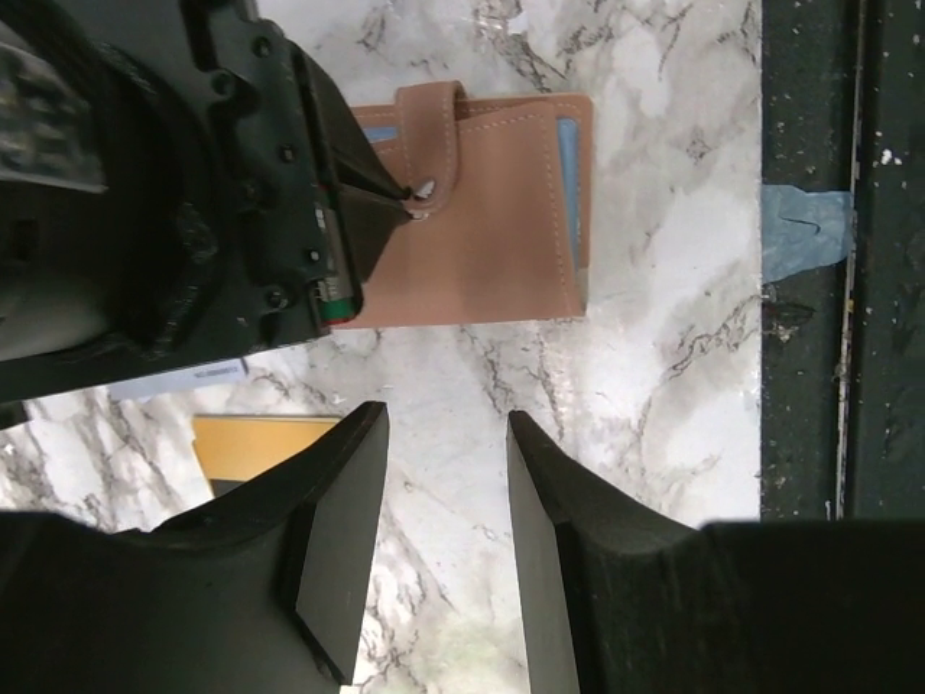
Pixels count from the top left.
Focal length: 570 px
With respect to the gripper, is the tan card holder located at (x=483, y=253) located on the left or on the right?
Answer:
Right
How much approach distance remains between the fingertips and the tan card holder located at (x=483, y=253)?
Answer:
7.8 cm
